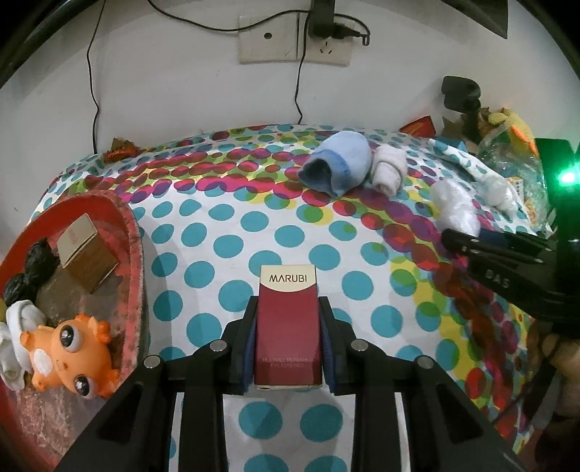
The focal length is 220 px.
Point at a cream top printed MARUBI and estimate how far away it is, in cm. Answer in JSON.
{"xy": [288, 277], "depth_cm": 10.9}
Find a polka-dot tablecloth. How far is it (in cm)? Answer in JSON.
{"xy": [225, 247], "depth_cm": 17.5}
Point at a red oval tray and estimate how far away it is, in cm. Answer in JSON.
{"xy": [132, 232], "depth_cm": 13.4}
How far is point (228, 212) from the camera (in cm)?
20.0
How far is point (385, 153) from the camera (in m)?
0.205
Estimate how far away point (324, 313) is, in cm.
9.8
